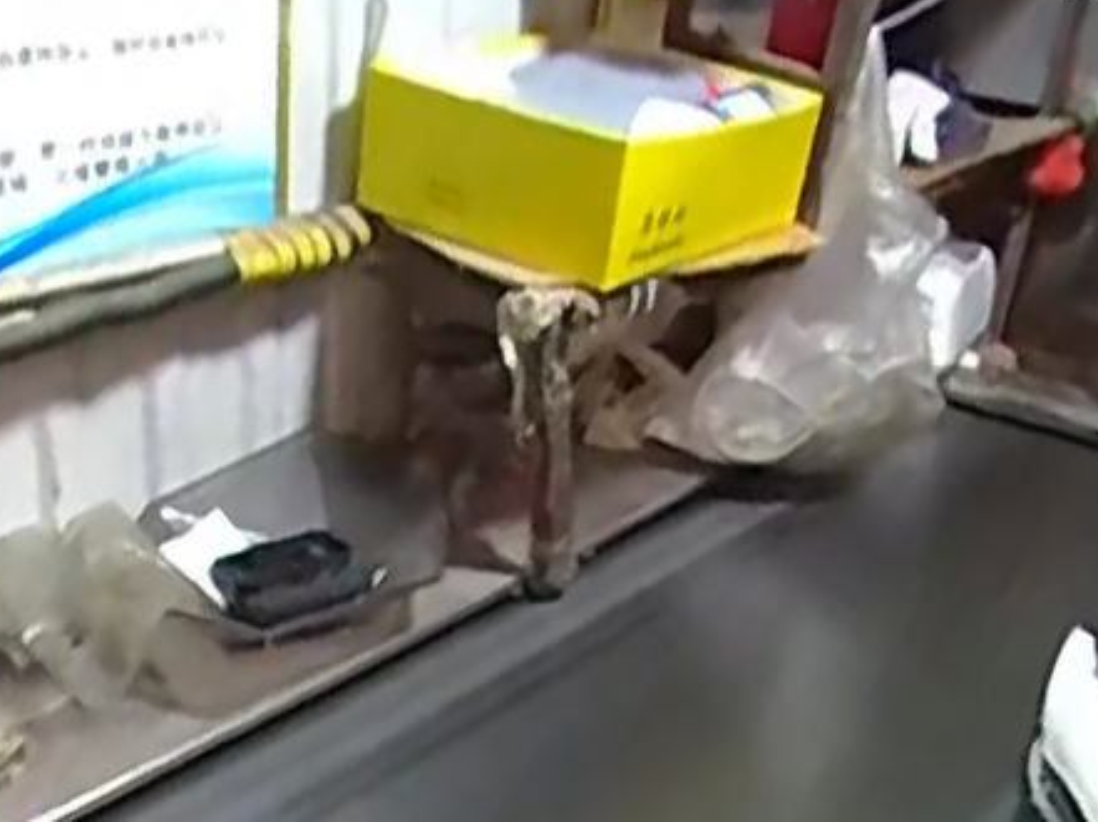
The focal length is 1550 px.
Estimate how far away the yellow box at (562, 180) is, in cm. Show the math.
Edge pixels: (360, 134), (803, 189)
True size ≈ 36.0 cm
Apparent size = √((803 − 360)² + (189 − 134)²) = 446 px
Distance = focal length × true size / apparent size = 1550 × 36.0 / 446 = 125.1 cm
